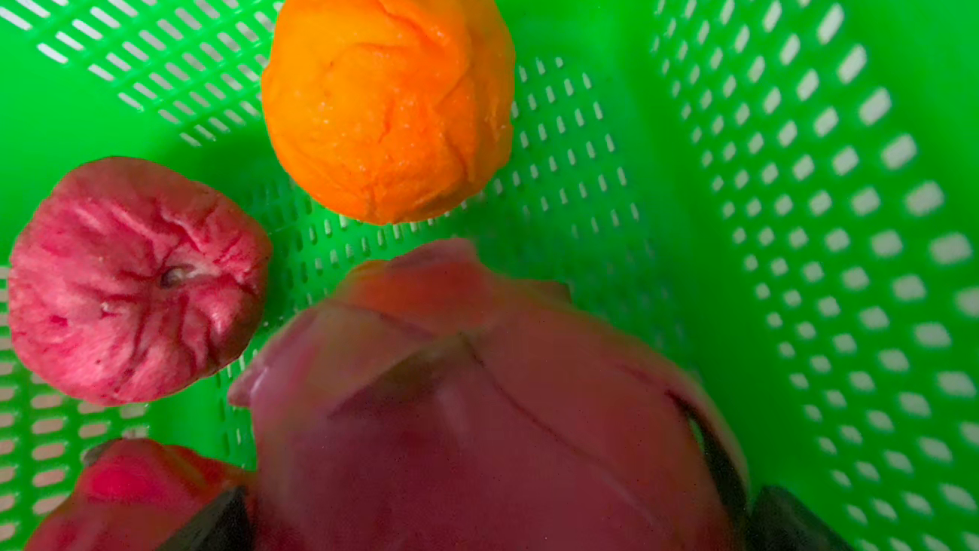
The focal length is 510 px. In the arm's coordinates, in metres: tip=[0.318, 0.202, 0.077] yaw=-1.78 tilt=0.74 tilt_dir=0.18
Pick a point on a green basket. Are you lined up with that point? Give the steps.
Green basket: pixel (778, 145)
Where the gripper would land if it went straight down: (575, 447)
Error right in the image ≈ 0.057 m
Error up in the image ≈ 0.071 m
Image right, in the arm's axes = (cos(yaw), sin(yaw)) = (cos(-1.78), sin(-1.78)) = (-0.208, -0.978)
Image up, in the arm's axes = (-sin(yaw), cos(yaw)) = (0.978, -0.208)
Move = error right · image right + error up · image up = 0.057 · (-0.208, -0.978) + 0.071 · (0.978, -0.208) = (0.058, -0.071) m
Goal = tip + move = (0.318, 0.202) + (0.058, -0.071) = (0.376, 0.131) m
Distance to move = √(0.058² + (-0.071)²) = 0.092 m
Lined up (within 0.02 m)? 0.092 ≥ 0.02, so no
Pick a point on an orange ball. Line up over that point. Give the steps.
Orange ball: pixel (391, 64)
Where the gripper would land if it went straight down: (575, 447)
Error right in the image ≈ -0.027 m
Error up in the image ≈ 0.090 m
Image right, in the arm's axes = (cos(yaw), sin(yaw)) = (cos(-1.78), sin(-1.78)) = (-0.208, -0.978)
Image up, in the arm's axes = (-sin(yaw), cos(yaw)) = (0.978, -0.208)
Move = error right · image right + error up · image up = -0.027 · (-0.208, -0.978) + 0.090 · (0.978, -0.208) = (0.094, 0.008) m
Goal = tip + move = (0.318, 0.202) + (0.094, 0.008) = (0.412, 0.210) m
Distance to move = √(0.094² + 0.008²) = 0.094 m
Lined up before moving (within 0.02 m)? 0.094 ≥ 0.02, so no
